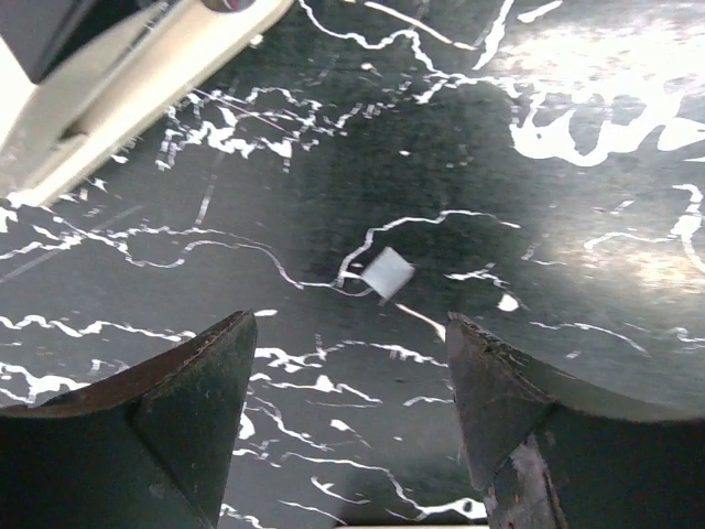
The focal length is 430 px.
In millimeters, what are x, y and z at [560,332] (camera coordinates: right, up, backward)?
(73, -22, -151)

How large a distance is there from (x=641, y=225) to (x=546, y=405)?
90 millimetres

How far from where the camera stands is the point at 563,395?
0.079m

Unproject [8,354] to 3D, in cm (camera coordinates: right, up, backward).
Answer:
(-18.7, -4.6, -23.0)

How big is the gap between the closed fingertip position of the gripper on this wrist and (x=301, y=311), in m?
0.032

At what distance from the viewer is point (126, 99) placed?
0.153m

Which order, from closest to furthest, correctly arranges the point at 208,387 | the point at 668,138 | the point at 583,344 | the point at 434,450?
the point at 208,387 < the point at 668,138 < the point at 583,344 < the point at 434,450

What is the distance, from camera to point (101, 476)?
0.061 metres

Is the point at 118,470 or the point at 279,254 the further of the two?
the point at 279,254

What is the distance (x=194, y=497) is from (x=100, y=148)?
135mm

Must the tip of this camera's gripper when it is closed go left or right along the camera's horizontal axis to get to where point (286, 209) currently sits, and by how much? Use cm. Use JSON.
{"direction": "left", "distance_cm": 2.3}

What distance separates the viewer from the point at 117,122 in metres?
0.158

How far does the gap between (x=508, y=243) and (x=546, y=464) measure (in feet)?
0.283

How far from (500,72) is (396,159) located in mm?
41

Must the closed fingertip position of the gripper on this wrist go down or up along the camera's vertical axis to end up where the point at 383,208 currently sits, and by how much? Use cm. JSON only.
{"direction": "up", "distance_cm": 4.0}

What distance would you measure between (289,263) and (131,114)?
8.0 cm

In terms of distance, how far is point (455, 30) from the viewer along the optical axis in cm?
12.9

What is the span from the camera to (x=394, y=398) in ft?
0.581

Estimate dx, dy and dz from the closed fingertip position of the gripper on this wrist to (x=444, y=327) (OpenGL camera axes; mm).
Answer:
(36, -3, -12)

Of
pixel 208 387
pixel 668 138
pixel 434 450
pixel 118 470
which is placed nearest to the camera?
pixel 118 470

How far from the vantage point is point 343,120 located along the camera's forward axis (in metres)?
0.146

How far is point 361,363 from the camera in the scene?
17.5 cm

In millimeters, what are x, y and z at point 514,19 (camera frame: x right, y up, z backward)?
(47, 73, -124)

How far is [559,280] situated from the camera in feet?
0.476

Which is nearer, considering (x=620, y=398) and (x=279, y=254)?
(x=620, y=398)

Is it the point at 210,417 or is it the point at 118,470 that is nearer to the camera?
the point at 118,470
